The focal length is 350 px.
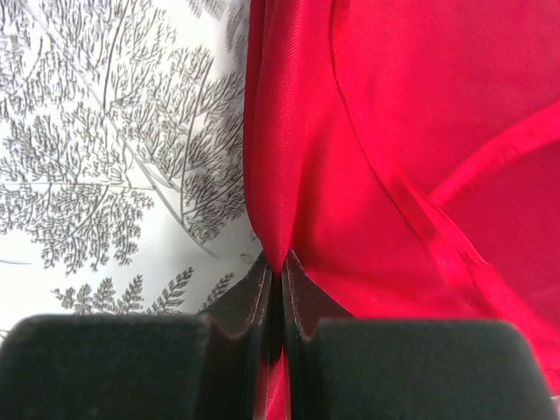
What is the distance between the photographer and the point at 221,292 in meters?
0.096

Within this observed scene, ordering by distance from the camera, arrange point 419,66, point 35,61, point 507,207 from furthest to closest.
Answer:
point 507,207, point 419,66, point 35,61

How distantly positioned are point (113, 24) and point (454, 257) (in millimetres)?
182

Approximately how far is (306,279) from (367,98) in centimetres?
8.6

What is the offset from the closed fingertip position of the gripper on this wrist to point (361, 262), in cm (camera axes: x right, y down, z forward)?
(4.0, 0.4, 1.3)

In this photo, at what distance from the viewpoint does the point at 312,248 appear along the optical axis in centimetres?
15.3

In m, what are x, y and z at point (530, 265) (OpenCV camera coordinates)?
(0.140, 0.029, 0.190)

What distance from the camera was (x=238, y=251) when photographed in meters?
0.152

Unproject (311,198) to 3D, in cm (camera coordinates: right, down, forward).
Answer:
(1.4, -0.7, 14.8)

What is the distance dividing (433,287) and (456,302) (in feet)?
0.062

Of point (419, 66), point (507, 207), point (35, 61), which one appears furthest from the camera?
point (507, 207)

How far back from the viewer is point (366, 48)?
142 millimetres

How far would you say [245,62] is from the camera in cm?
13.6

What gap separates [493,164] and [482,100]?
0.032 meters

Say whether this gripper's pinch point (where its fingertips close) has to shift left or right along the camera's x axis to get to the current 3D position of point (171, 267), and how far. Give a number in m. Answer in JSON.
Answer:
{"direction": "left", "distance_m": 0.045}

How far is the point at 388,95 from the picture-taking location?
0.492ft

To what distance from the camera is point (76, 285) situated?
0.138 metres

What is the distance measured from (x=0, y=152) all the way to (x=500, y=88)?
0.211m

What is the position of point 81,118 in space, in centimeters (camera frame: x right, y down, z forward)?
(-7.3, -3.5, 12.5)

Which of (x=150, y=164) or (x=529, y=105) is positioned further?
(x=529, y=105)

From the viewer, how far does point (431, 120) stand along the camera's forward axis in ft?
0.516

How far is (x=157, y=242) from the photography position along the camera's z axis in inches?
5.61

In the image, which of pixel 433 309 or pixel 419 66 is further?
pixel 433 309

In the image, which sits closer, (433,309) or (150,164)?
(150,164)

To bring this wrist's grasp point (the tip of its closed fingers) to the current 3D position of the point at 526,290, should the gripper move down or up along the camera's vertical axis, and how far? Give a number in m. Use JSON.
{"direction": "down", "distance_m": 0.024}

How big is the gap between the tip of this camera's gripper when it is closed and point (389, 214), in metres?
0.058

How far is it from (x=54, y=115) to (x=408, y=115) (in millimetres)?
143
